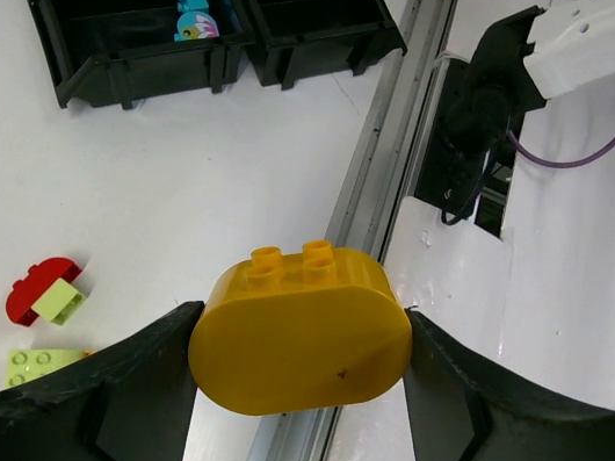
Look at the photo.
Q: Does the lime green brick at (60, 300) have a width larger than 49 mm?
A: nope
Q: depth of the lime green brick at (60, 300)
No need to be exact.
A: approx. 0.36 m
